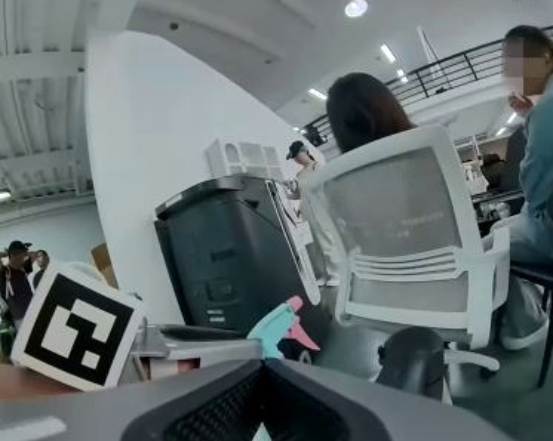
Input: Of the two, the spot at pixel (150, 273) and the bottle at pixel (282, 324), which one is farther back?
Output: spot at pixel (150, 273)
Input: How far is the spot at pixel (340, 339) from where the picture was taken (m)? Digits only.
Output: 1.124
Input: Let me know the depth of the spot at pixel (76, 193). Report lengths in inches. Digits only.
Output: 120.5
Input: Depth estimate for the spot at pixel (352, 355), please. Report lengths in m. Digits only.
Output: 0.959
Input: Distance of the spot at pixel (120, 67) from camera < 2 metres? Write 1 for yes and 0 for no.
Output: 1
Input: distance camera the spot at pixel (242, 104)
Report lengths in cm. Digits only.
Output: 307.1
